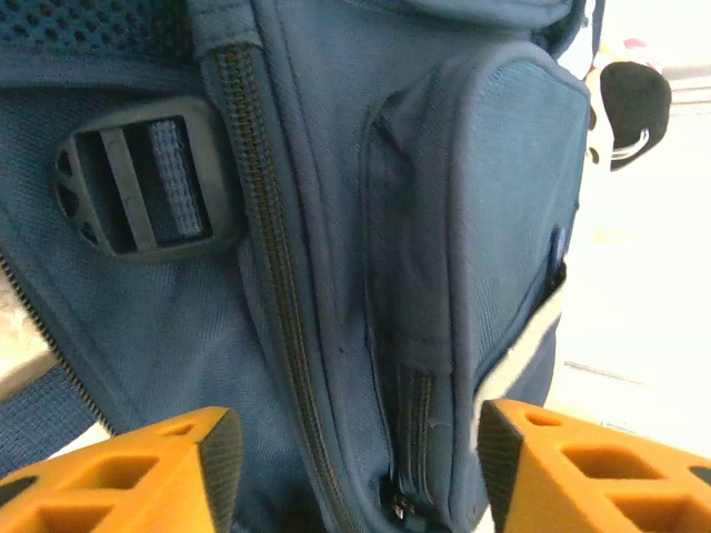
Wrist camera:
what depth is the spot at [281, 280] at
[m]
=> 0.104 metres
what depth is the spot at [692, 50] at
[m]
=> 0.662 metres
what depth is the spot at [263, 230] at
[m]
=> 0.101 metres
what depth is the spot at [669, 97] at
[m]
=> 0.439 metres
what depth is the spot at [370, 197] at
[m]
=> 0.118 metres
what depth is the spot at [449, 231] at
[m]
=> 0.105 metres
